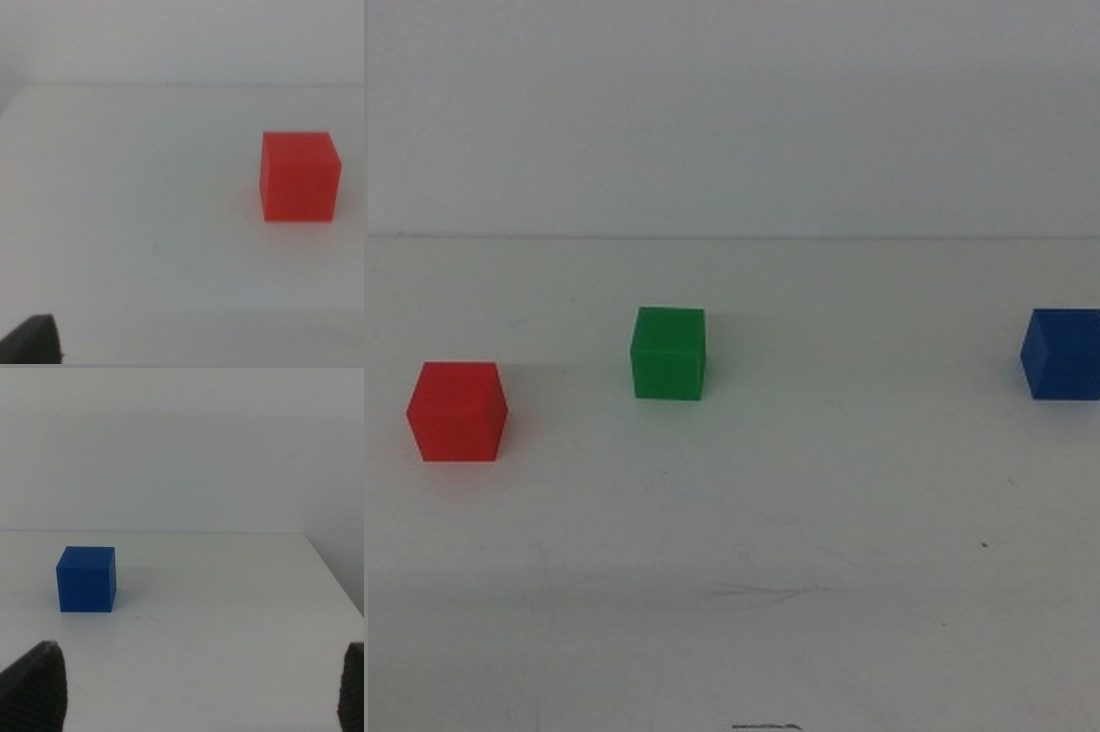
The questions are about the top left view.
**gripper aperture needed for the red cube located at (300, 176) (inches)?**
Just about 2.2 inches.

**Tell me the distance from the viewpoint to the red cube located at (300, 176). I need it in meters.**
The depth is 0.374 meters.

